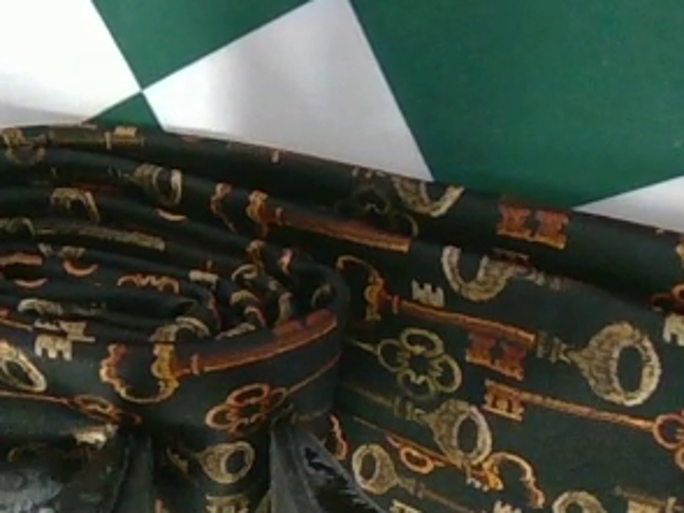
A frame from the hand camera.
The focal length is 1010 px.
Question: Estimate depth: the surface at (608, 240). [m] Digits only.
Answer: 0.123

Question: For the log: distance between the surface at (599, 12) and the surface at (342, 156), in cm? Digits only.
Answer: 3.9

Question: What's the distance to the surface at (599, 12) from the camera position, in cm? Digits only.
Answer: 11.8

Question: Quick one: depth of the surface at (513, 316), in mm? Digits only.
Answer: 130

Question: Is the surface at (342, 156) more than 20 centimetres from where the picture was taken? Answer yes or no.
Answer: no

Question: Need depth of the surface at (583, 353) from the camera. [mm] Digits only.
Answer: 127

